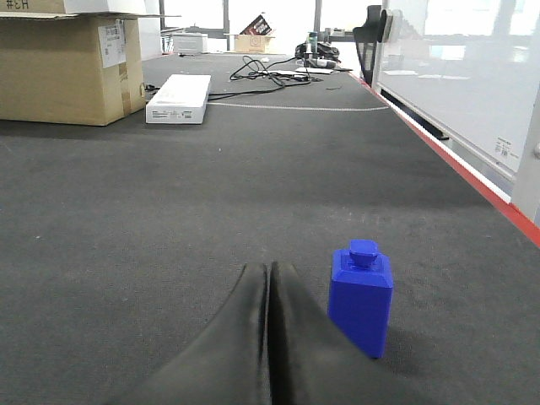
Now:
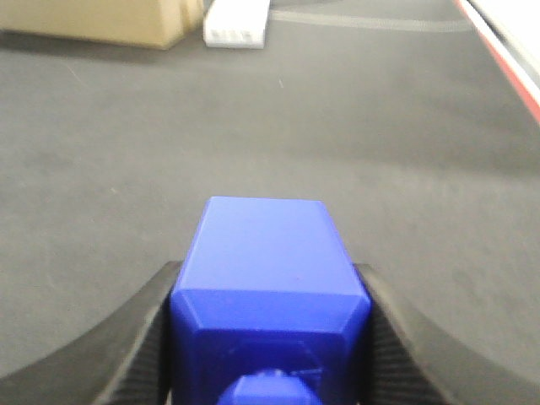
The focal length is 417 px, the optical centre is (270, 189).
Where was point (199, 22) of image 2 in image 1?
[140, 105]
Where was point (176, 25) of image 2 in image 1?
[117, 106]
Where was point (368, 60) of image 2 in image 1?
[300, 131]
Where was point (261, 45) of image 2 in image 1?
[200, 122]
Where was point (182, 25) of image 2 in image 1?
[123, 107]
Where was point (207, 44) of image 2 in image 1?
[148, 121]
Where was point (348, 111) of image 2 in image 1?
[284, 167]
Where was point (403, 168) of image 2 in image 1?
[338, 206]
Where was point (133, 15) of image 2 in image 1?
[73, 96]
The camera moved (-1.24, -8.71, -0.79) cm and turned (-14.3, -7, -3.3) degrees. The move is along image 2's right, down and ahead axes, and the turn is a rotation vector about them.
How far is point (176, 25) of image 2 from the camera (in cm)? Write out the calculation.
Same point in image 1: (117, 106)
Lens distortion: small
Corrected for the turn = (117, 106) rotated by (14.3, 7, 3.3) degrees = (170, -13)
Parallax in y = -13 - 25 = -38 px
Pixels from centre = -13 - 189 = -202 px
Depth = (focal length × move down - pixels from centre × move ahead) / parallax = (417 × (-8.71) - (-202) × (-0.79)) / (-38) = (-3632.07 - 159.58) / (-38) = -3791.65 / (-38) = 99.8 cm
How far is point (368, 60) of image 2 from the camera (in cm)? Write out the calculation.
Same point in image 1: (300, 131)
Lens distortion: small
Corrected for the turn = (300, 131) rotated by (14.3, 7, 3.3) degrees = (363, 20)
Parallax in y = 20 - 60 = -40 px
Pixels from centre = 20 - 189 = -169 px
Depth = (focal length × move down - pixels from centre × move ahead) / parallax = (417 × (-8.71) - (-169) × (-0.79)) / (-40) = (-3632.07 - 133.51) / (-40) = -3765.58 / (-40) = 94.1 cm
